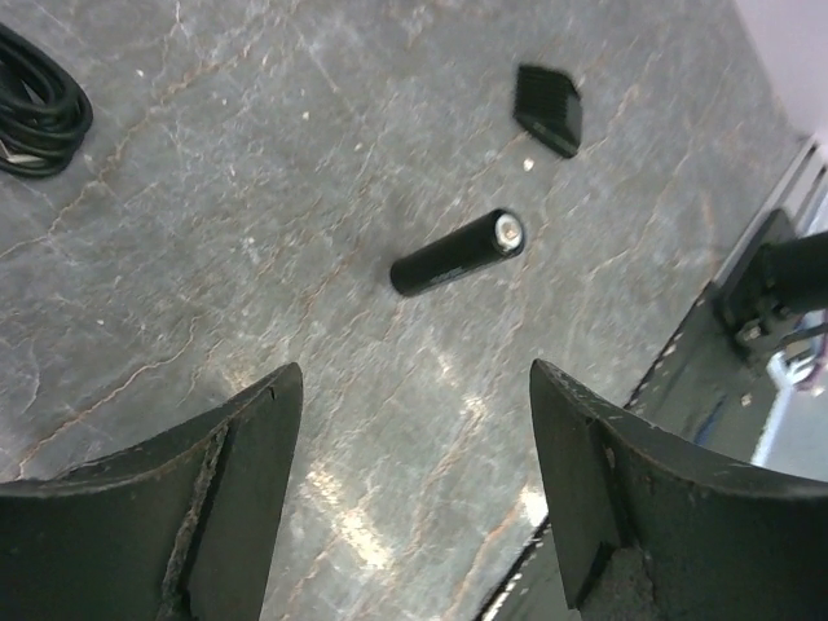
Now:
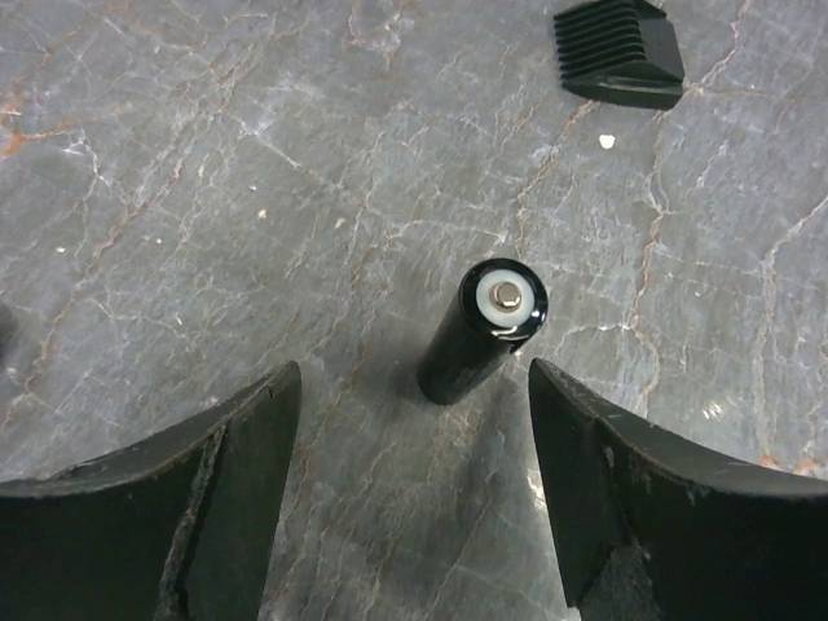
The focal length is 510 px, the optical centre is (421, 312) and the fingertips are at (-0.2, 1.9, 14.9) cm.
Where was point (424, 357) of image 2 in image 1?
[396, 262]
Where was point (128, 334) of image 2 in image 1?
[191, 166]
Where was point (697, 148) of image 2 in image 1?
[574, 192]
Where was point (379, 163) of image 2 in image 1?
[392, 115]
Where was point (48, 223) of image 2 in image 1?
[131, 44]
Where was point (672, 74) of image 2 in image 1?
[576, 139]
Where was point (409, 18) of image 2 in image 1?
[430, 15]
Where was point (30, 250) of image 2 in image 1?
[112, 61]
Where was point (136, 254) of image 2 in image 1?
[204, 104]
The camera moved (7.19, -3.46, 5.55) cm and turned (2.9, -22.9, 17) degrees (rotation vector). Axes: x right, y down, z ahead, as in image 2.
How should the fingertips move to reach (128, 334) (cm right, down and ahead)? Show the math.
Match in image 1: (191, 166)
Lens distortion: small
Without the rotation = (191, 166) rotated by (-2.9, 22.9, -17) degrees = (383, 244)
Parallax in x = 383 - 128 = 255 px
Pixels from centre = 383 - 421 = -38 px
Depth = (focal length * move right - pixels from centre * move ahead) / parallax = (510 * 7.19 - (-38) * 5.55) / 255 = (3666.9 - (-210.9)) / 255 = 3877.8 / 255 = 15.2 cm
Right of the camera = (x - centre x) * depth / focal length = (128 - 421) * 15.2 / 510 = -8.7 cm
Down from the camera = (y - centre y) * depth / focal length = (334 - 312) * 15.2 / 510 = 0.7 cm
From the fingertips = (right, down, depth) - fingertips = (-8.7, 0.7, 15.2) - (-0.2, 1.9, 14.9) = (-8.5, -1.2, 0.3) cm
Between the fingers? no
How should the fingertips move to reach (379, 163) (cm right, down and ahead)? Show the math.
Match in image 1: (392, 115)
Lens distortion: small
Without the rotation = (392, 115) rotated by (-2.9, 22.9, -17) degrees = (543, 124)
Parallax in x = 543 - 379 = 164 px
Pixels from centre = 543 - 421 = 122 px
Depth = (focal length * move right - pixels from centre * move ahead) / parallax = (510 * 7.19 - 122 * 5.55) / 164 = (3666.9 - 677.1) / 164 = 2989.8 / 164 = 18.2 cm
Right of the camera = (x - centre x) * depth / focal length = (379 - 421) * 18.2 / 510 = -1.5 cm
Down from the camera = (y - centre y) * depth / focal length = (163 - 312) * 18.2 / 510 = -5.3 cm
From the fingertips = (right, down, depth) - fingertips = (-1.5, -5.3, 18.2) - (-0.2, 1.9, 14.9) = (-1.3, -7.2, 3.3) cm
Between the fingers? no
